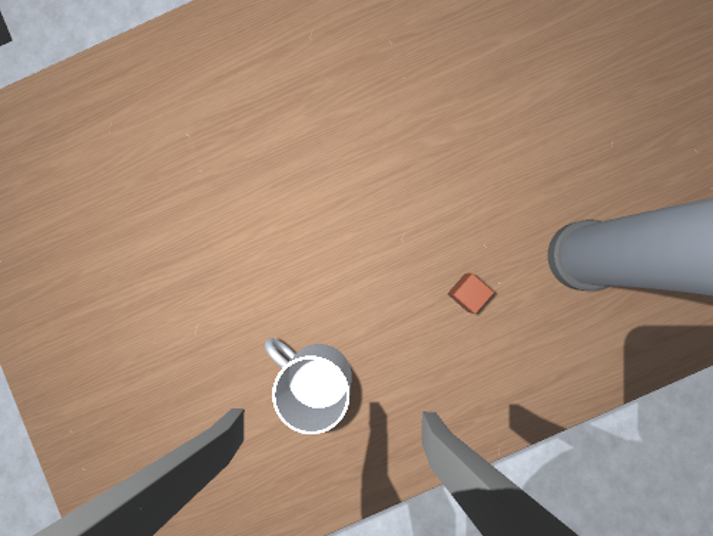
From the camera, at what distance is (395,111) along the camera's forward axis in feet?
1.65

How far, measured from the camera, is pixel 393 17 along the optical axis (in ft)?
1.66

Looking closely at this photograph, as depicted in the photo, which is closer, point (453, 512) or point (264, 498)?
point (264, 498)

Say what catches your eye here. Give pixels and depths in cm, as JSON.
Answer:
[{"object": "mug", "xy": [309, 386], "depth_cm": 48.9}, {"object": "cube", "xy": [470, 293], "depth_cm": 45.8}]

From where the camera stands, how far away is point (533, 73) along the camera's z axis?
1.643 feet

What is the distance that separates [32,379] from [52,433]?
7.7cm

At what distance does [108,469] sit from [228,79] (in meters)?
0.54

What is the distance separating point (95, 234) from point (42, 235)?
73 mm

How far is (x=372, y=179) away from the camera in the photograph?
50.0cm

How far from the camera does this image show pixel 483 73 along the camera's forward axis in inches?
19.76

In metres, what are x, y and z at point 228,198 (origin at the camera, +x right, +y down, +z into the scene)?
(-0.172, -0.093, 0.502)

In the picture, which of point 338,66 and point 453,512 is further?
point 453,512

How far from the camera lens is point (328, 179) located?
501 mm

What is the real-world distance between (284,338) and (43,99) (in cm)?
46.4

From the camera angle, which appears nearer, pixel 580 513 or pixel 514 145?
pixel 514 145

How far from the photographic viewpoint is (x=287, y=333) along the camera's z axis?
49.6 cm

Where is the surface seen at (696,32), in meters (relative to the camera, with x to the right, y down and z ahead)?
(0.446, -0.309, 0.499)

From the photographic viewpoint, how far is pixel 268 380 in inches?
19.47
